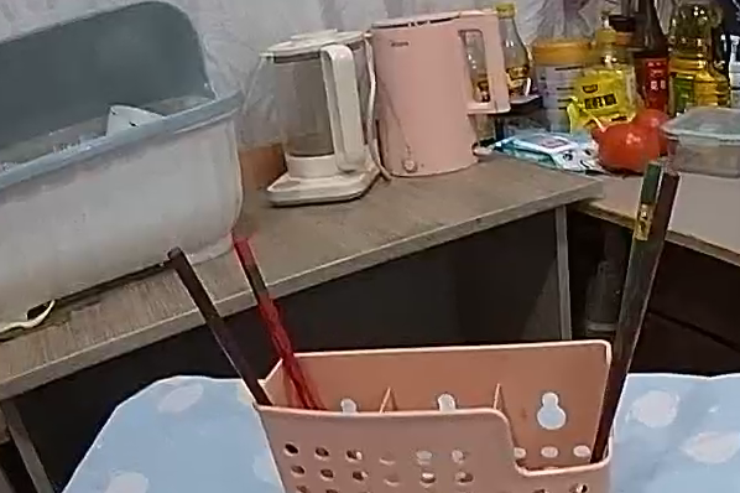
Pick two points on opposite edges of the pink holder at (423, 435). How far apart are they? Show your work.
True size ≈ 18.0 cm
Edge pixels: (282, 482), (608, 473)
Size in pixels = sqrt((608 - 282)^2 + (482 - 473)^2) = 326 px
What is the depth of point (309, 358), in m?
0.45
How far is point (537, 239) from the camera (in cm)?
109.5
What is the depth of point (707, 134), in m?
1.04
